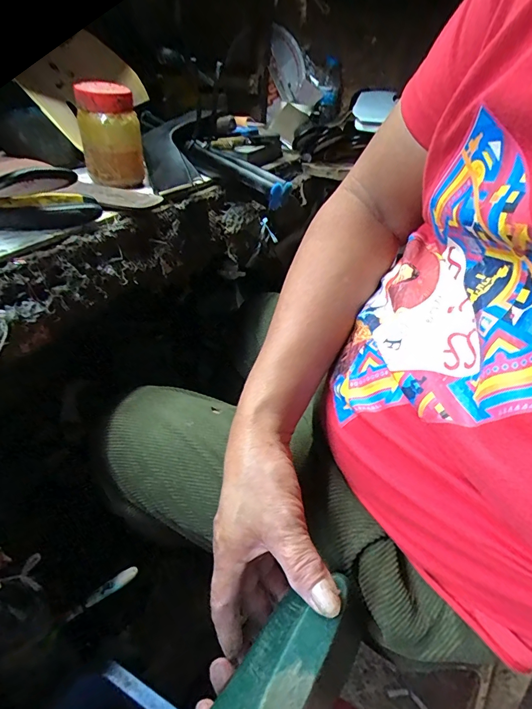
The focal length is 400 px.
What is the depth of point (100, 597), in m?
0.47
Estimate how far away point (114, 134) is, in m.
0.49
